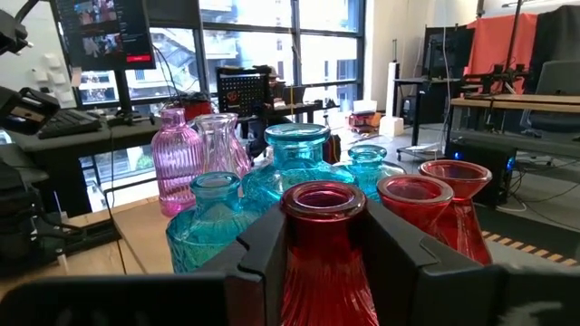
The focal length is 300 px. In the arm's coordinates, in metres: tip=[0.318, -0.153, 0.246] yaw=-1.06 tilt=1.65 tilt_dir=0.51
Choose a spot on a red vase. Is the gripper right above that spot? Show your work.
Red vase: at (327, 291)
Spot straight below the gripper: (324, 213)
Error right in the picture ≈ -0.002 m
Error up in the picture ≈ -0.020 m
Picture right, in the arm's axes = (cos(yaw), sin(yaw)) = (cos(-1.06), sin(-1.06)) = (0.489, -0.872)
Picture up, in the arm's axes = (-sin(yaw), cos(yaw)) = (0.872, 0.489)
Move = error right * picture right + error up * picture up = -0.002 * (0.489, -0.872) + (-0.020) * (0.872, 0.489) = (-0.018, -0.008) m
Goal = tip + move = (0.318, -0.153) + (-0.018, -0.008) = (0.300, -0.161) m
Length of the move = sqrt((-0.018)^2 + (-0.008)^2) = 0.01970 m
Lined up (within 0.02 m)? 0.01970 < 0.02, so yes
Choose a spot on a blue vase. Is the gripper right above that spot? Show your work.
Blue vase: at (206, 226)
Spot straight below the gripper: (324, 213)
Error right in the picture ≈ -0.064 m
Error up in the picture ≈ 0.052 m (as if seen from straight overhead; perspective puts the point's pixel below the landing spot)
Picture right, in the arm's axes = (cos(yaw), sin(yaw)) = (cos(-1.06), sin(-1.06)) = (0.489, -0.872)
Picture up, in the arm's axes = (-sin(yaw), cos(yaw)) = (0.872, 0.489)
Move = error right * picture right + error up * picture up = -0.064 * (0.489, -0.872) + 0.052 * (0.872, 0.489) = (0.014, 0.081) m
Goal = tip + move = (0.318, -0.153) + (0.014, 0.081) = (0.332, -0.072) m
Length of the move = sqrt(0.014^2 + 0.081^2) = 0.082 m
Lined up (within 0.02 m)? 0.082 >= 0.02, so no
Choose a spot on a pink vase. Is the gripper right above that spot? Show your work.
Pink vase: at (176, 143)
Spot straight below the gripper: (324, 213)
Error right in the picture ≈ -0.154 m
Error up in the picture ≈ 0.241 m
Picture right, in the arm's axes = (cos(yaw), sin(yaw)) = (cos(-1.06), sin(-1.06)) = (0.489, -0.872)
Picture up, in the arm's axes = (-sin(yaw), cos(yaw)) = (0.872, 0.489)
Move = error right * picture right + error up * picture up = -0.154 * (0.489, -0.872) + 0.241 * (0.872, 0.489) = (0.135, 0.252) m
Goal = tip + move = (0.318, -0.153) + (0.135, 0.252) = (0.453, 0.099) m
Length of the move = sqrt(0.135^2 + 0.252^2) = 0.286 m
Lined up (within 0.02 m)? 0.286 >= 0.02, so no
